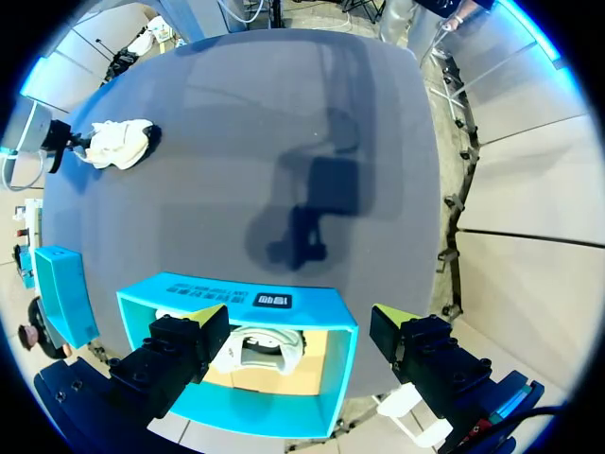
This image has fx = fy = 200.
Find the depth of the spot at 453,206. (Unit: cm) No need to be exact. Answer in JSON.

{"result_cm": 113}

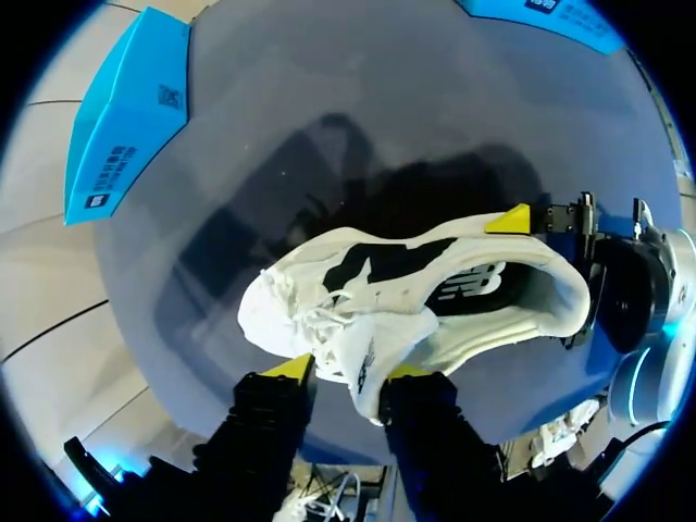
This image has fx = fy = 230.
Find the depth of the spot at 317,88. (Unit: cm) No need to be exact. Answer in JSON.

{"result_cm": 19}

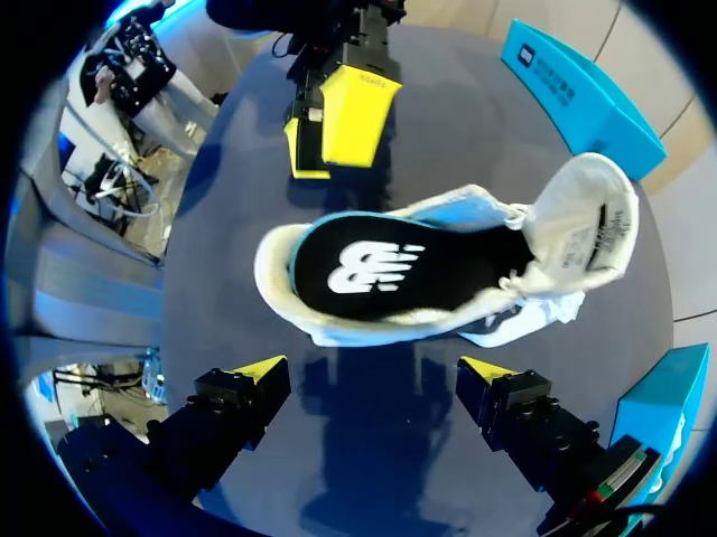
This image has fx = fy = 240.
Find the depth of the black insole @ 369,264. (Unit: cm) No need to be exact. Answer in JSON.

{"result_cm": 13}

